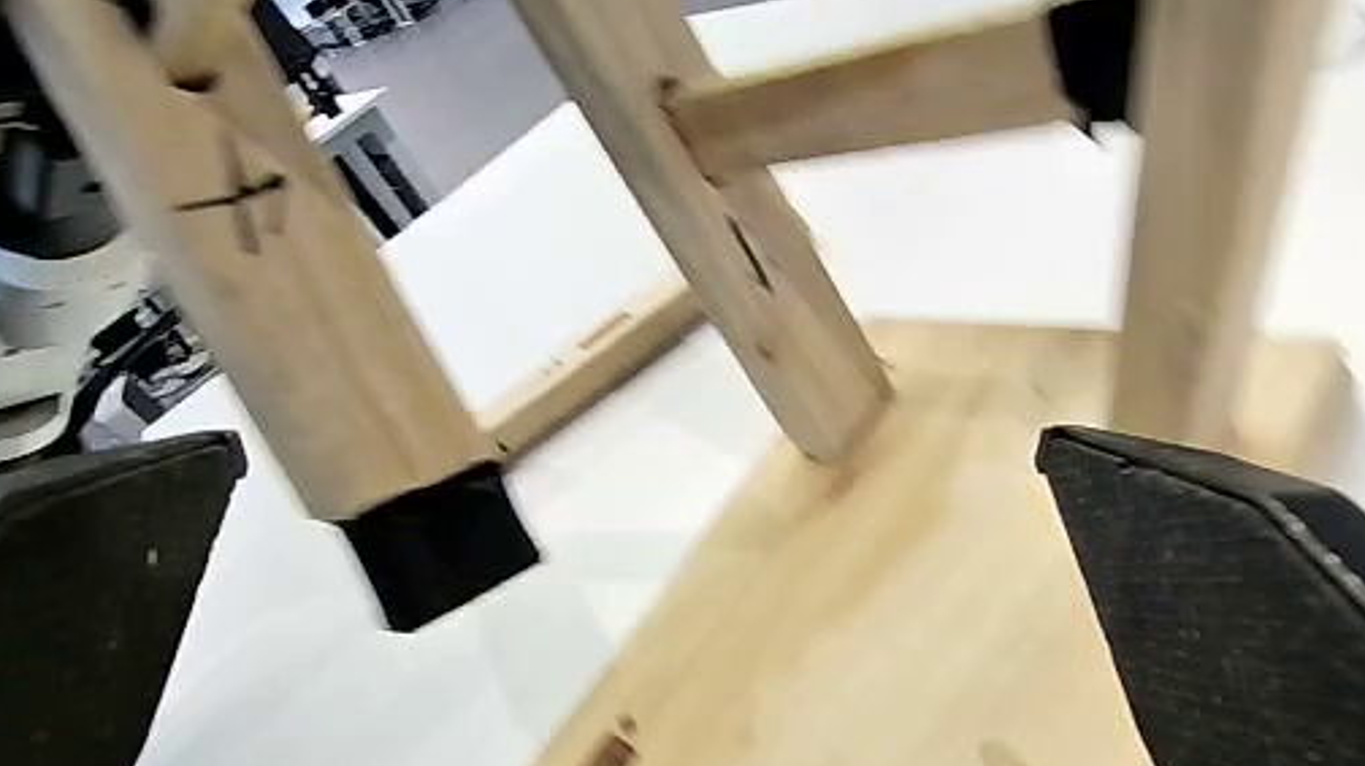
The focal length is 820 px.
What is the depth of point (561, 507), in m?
0.36
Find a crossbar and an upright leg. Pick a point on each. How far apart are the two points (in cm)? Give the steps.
Crossbar: pixel (892, 93), depth ≈ 18.0 cm
Upright leg: pixel (1230, 71), depth ≈ 12.6 cm
Gap in the image plane ≈ 3.8 cm
Depth gap = 18.0 - 12.6 = 5.4 cm
Straight-line distance = sqrt(gap in the image plane^2 + depth gap^2) = sqrt(3.8^2 + 5.4^2) = 6.6 cm
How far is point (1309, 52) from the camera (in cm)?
12.4
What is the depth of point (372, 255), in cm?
17.5
